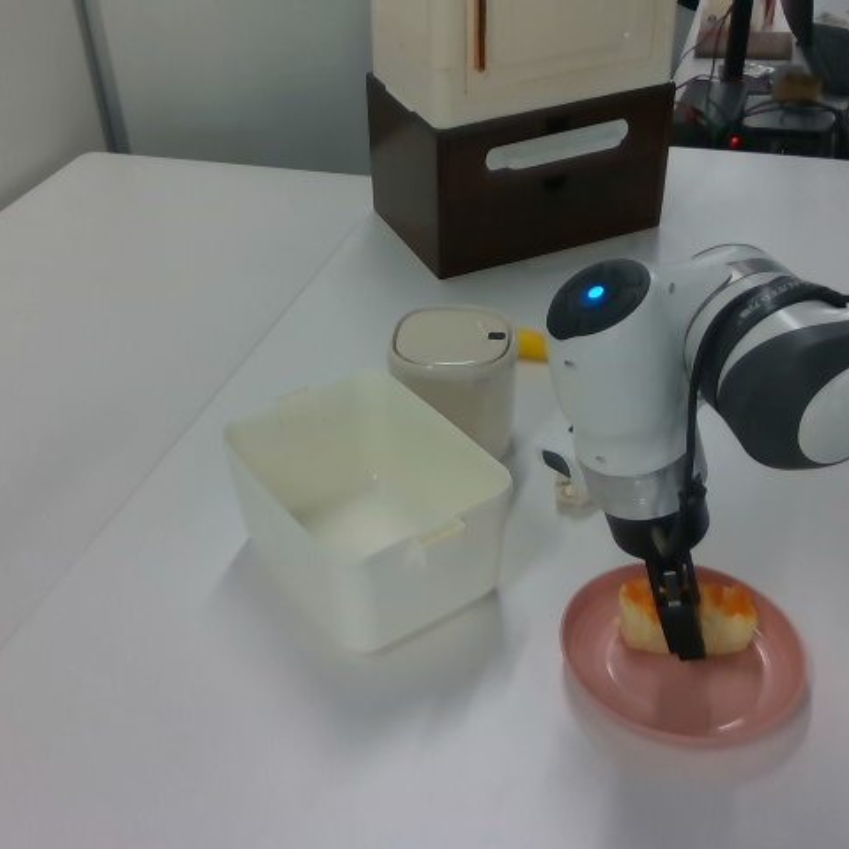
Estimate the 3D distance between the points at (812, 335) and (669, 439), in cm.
12.6
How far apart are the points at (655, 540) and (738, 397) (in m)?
0.170
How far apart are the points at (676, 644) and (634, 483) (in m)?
0.163
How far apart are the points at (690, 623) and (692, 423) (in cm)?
16.2
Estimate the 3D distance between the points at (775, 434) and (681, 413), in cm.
9.6
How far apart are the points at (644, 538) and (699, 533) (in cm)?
4.4
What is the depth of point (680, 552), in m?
0.804
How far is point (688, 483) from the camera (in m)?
0.760
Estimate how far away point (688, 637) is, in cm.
83.2
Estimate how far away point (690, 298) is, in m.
0.698
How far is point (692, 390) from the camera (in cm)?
74.2
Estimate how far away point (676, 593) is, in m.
0.808
